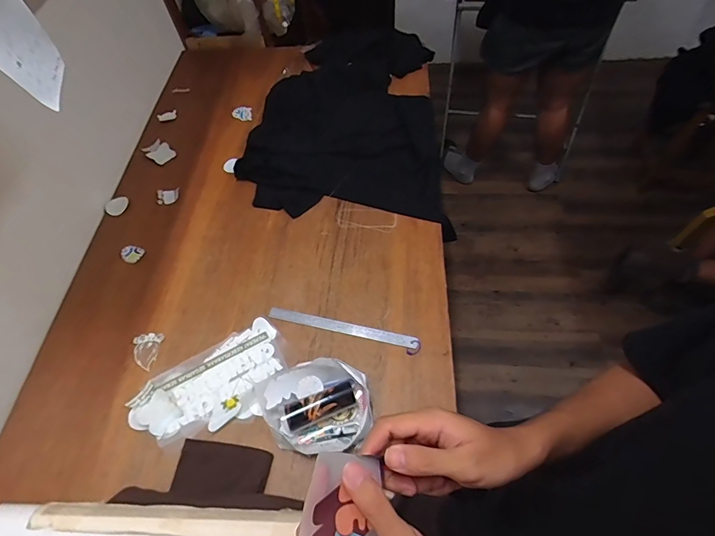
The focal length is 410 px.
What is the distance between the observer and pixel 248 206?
1097 mm

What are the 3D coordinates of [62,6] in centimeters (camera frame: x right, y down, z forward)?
(-82.1, -72.8, 113.4)

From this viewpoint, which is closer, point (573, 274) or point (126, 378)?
point (126, 378)

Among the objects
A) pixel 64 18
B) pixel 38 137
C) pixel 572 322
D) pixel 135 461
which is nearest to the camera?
pixel 135 461

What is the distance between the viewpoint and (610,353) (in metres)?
1.68

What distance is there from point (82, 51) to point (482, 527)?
1.48m

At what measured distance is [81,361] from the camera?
2.955 ft

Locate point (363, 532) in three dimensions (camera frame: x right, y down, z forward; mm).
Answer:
(4, 178, 275)

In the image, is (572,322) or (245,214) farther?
(572,322)

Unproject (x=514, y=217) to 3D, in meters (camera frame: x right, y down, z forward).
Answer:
(0.794, -0.254, 2.064)

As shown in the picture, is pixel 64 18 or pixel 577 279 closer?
pixel 64 18

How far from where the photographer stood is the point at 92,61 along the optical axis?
3.899 feet

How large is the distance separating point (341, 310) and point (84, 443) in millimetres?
564

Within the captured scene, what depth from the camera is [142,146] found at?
124.2 cm

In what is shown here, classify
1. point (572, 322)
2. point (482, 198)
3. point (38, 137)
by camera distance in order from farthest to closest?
point (482, 198) → point (572, 322) → point (38, 137)

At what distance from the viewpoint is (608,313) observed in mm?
1799

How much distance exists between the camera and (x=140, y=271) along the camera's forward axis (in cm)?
100.8

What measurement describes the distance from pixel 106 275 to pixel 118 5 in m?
0.89

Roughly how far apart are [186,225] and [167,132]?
0.38m

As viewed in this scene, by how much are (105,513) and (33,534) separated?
0.301ft

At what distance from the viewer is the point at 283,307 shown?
3.059 feet

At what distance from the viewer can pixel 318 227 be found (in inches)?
41.22

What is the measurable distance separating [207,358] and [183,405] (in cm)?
10.2
